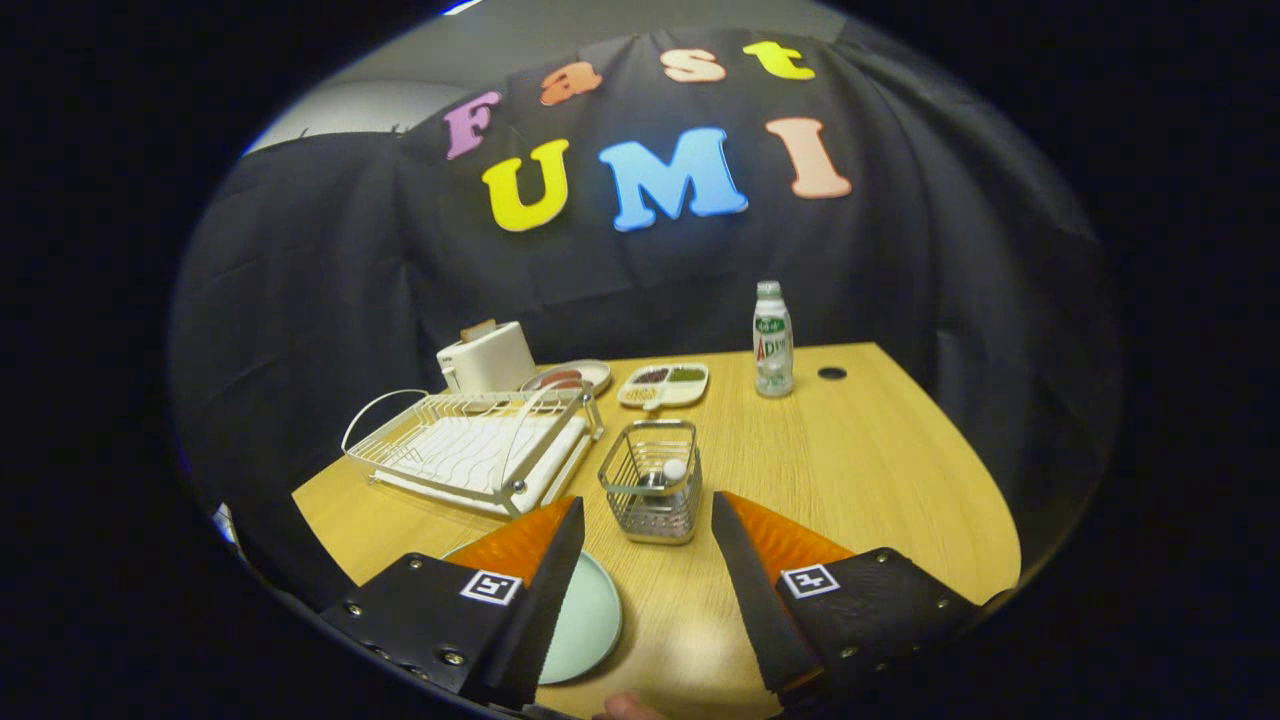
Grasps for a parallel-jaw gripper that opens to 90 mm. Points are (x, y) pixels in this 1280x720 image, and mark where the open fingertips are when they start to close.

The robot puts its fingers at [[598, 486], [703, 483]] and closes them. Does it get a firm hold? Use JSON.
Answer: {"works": true}

